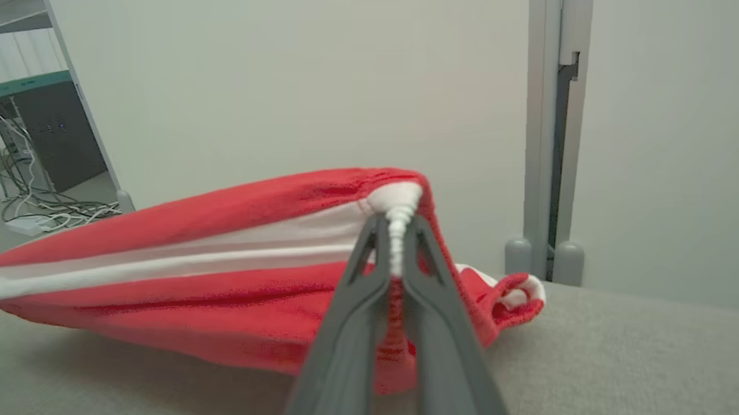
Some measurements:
If I'm looking through this camera, how far away is the grey upright post @ (541, 102)? Report lengths in inches. 18.9 inches
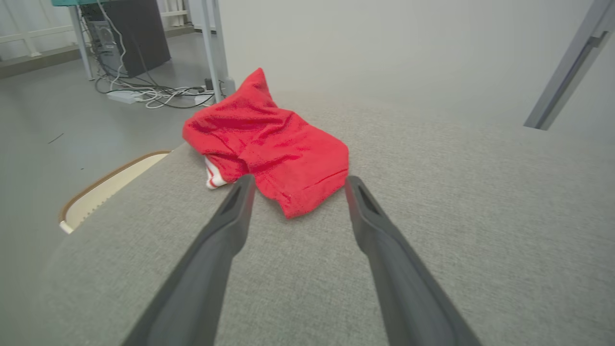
If I'm looking through this camera, how far away is the garment @ (268, 144)? Report lengths in inches. 10.3 inches
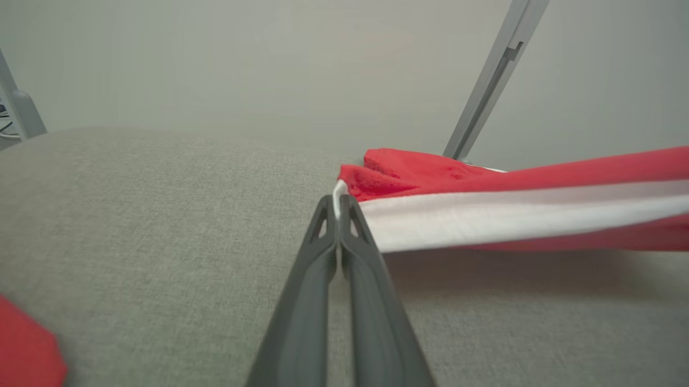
If I'm looking through this camera, how far away is pixel (625, 279)? Report lengths in inches. 7.7 inches
